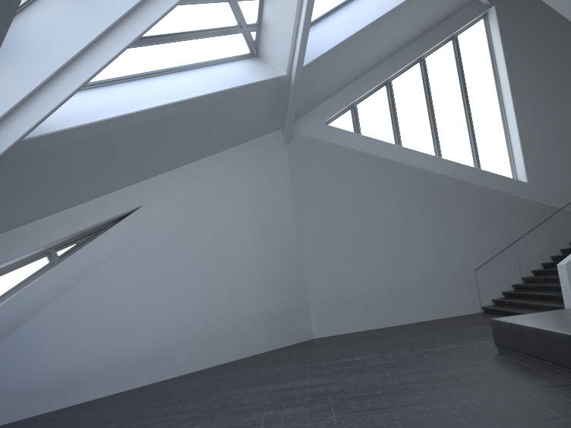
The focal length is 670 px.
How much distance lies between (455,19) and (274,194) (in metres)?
8.53

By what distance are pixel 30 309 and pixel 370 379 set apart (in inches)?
230

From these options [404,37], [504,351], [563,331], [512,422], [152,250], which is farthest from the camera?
[404,37]

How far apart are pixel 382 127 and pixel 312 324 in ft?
21.4

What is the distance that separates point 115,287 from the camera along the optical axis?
13137mm

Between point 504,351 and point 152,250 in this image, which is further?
point 152,250

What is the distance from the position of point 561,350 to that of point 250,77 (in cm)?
1035

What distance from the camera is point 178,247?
14.8 metres

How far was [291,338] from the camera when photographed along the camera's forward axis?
58.7ft

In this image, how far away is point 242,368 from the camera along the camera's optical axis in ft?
46.1

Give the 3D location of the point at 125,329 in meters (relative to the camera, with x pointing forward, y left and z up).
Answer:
(13.17, 3.12, -2.26)

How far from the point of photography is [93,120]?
12014mm

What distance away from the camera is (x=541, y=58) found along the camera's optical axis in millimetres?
21895

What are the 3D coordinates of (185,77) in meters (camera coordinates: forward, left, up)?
(14.99, 2.24, 3.06)

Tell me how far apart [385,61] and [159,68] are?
27.7ft

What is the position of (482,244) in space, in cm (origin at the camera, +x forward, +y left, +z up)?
(2048, -595, -92)

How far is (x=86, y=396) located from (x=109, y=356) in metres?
0.88

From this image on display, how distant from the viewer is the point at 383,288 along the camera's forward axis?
19.5 m

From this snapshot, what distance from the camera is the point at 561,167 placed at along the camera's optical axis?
21.5 m

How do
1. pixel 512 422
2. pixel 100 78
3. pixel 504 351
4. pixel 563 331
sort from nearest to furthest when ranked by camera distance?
pixel 512 422 < pixel 563 331 < pixel 504 351 < pixel 100 78

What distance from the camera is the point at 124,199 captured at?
1399cm

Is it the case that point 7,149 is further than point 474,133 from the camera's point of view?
No

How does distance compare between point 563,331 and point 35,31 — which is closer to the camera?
point 563,331
